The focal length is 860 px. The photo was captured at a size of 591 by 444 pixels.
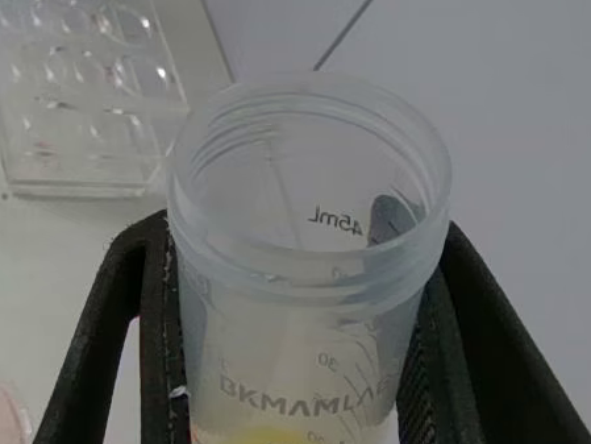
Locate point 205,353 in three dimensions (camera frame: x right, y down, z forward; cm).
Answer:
(-1.2, 1.7, 10.8)

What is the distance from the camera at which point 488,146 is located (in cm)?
41.7

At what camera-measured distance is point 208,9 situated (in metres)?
0.614

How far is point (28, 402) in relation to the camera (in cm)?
38.8

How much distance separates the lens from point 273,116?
11.9cm

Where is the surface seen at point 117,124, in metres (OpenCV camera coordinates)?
(-0.107, -0.058, 0.507)

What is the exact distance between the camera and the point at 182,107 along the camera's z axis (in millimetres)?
544

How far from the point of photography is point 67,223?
459mm

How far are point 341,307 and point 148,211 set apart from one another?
1.330 ft

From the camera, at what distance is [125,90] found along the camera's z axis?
52.7 cm

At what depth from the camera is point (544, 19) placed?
397 millimetres

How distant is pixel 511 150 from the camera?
16.02 inches

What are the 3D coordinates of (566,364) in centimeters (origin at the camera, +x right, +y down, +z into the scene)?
(11.6, 6.2, 37.9)
